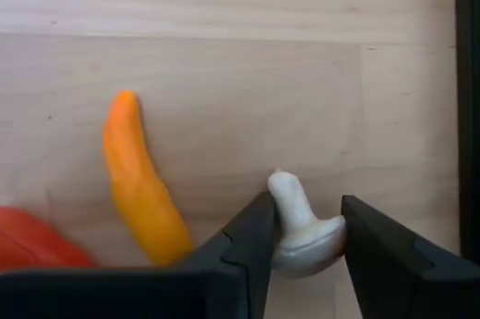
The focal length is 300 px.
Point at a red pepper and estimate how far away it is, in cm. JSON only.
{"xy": [23, 243], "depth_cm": 7.7}
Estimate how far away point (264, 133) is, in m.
0.102
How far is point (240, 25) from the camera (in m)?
0.098
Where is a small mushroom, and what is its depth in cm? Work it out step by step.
Pixel: (310, 248)
Edges: (282, 224), (344, 220)
Apparent span = √((344 − 282)² + (224 − 220)²) = 62 px
Real span ≈ 1.9 cm
Distance = focal length × real span ÷ apparent span = 300 × 1.9 ÷ 62 = 9.2 cm
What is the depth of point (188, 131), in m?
0.096
